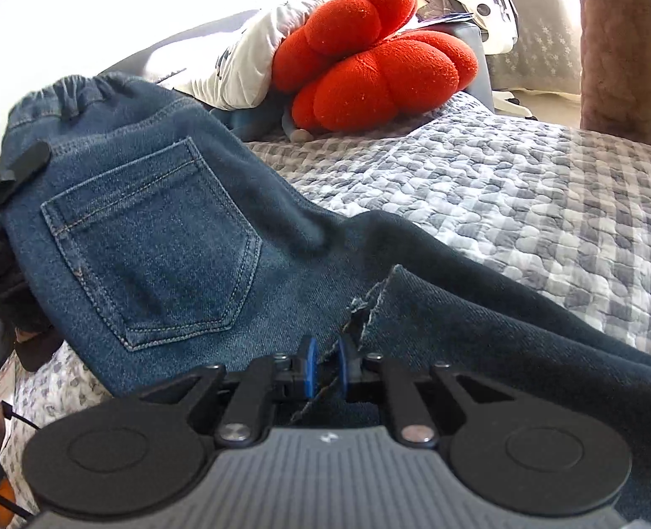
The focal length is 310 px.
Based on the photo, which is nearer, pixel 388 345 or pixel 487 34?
pixel 388 345

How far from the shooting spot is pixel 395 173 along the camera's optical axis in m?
0.304

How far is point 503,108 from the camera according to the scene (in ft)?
3.670

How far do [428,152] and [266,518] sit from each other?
0.346 m

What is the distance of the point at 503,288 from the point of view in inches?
5.23

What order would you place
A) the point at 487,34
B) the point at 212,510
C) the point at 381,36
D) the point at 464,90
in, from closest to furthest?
the point at 212,510 → the point at 381,36 → the point at 464,90 → the point at 487,34

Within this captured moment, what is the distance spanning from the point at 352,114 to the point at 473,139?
19.6 centimetres

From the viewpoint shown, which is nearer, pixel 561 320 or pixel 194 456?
pixel 194 456

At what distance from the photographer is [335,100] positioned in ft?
1.408

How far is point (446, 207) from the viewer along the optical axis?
0.797ft

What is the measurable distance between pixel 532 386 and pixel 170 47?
1.020m

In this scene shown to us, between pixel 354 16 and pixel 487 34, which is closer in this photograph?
pixel 354 16

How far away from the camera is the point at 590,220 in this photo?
17.0cm

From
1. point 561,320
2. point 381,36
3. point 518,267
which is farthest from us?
point 381,36

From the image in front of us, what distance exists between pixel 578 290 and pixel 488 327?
0.280 ft

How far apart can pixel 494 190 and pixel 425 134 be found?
0.142m

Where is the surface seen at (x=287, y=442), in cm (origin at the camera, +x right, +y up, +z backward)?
(-0.7, -3.4, -5.2)

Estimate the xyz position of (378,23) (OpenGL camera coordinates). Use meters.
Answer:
(0.088, 0.406, -0.402)

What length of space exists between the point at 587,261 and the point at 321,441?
0.660 feet

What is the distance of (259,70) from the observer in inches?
18.39

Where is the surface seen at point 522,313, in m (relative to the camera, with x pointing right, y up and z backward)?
(0.091, -0.022, -0.122)

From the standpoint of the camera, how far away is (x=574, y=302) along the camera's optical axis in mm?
136

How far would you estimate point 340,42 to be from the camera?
0.412 meters
